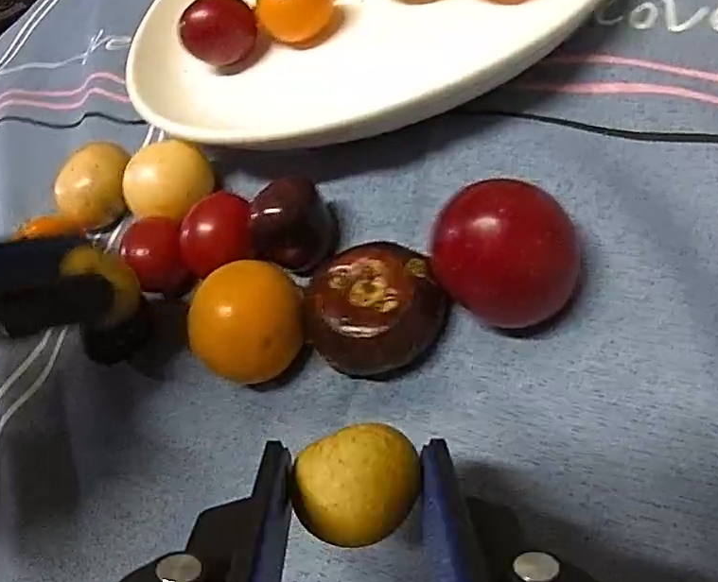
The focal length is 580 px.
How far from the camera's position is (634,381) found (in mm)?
140

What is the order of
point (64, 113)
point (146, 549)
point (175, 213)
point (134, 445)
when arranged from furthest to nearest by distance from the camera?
point (64, 113)
point (175, 213)
point (134, 445)
point (146, 549)

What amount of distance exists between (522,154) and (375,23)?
0.11 meters

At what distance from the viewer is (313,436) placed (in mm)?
170

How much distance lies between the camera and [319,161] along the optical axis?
0.735ft

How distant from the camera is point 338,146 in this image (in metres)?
0.22

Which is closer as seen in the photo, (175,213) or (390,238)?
(390,238)

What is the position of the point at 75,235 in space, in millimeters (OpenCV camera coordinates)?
(-100, -20, 187)

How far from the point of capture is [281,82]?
0.25m

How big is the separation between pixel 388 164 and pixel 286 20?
0.314 ft

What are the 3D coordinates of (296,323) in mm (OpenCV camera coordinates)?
(-18, 10, 171)

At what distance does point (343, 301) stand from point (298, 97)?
11.9 centimetres

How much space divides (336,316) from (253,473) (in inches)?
2.19

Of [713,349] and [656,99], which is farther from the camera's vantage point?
[656,99]

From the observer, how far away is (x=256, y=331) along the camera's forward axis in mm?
164

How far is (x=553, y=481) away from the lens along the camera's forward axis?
0.14 m

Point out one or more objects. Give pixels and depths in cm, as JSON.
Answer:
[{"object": "dark mangosteen", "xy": [375, 307], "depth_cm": 16.3}, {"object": "small yellow fruit", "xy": [357, 484], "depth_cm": 10.5}]

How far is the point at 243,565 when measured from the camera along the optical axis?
79 millimetres
